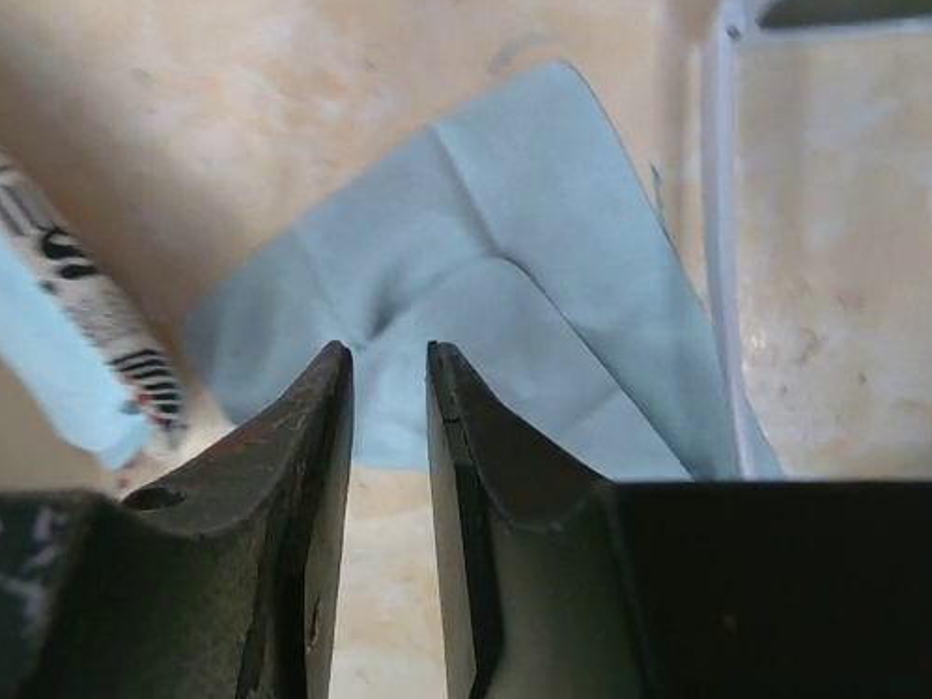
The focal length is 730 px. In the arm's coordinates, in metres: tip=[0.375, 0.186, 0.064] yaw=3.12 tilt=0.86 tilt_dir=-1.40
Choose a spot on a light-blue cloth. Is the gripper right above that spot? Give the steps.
Light-blue cloth: pixel (561, 271)
Where the gripper would land: (431, 328)
Error right in the image ≈ 0.033 m
Error up in the image ≈ 0.016 m
Image right, in the arm's axes = (cos(yaw), sin(yaw)) = (cos(3.12), sin(3.12)) = (-1.000, 0.022)
Image up, in the arm's axes = (-sin(yaw), cos(yaw)) = (-0.022, -1.000)
Move = error right * image right + error up * image up = 0.033 * (-1.000, 0.022) + 0.016 * (-0.022, -1.000) = (-0.033, -0.015) m
New position = tip + move = (0.375, 0.186) + (-0.033, -0.015) = (0.342, 0.171) m
Distance to move = sqrt((-0.033)^2 + (-0.015)^2) = 0.036 m
Lined up (within 0.02 m)? 0.036 >= 0.02, so no
